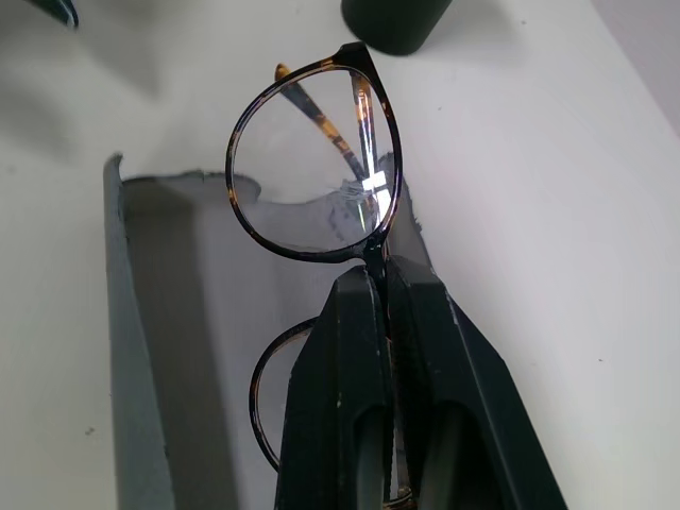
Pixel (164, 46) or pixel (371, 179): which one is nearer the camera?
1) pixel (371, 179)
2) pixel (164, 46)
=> 1
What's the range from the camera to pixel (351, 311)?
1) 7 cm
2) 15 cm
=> 1
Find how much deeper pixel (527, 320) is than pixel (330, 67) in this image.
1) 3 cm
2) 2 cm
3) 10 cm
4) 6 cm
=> 3
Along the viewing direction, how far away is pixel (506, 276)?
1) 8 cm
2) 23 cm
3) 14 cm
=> 2
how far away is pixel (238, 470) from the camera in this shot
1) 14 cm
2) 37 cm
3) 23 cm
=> 1
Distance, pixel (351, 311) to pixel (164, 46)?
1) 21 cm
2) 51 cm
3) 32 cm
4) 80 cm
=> 1
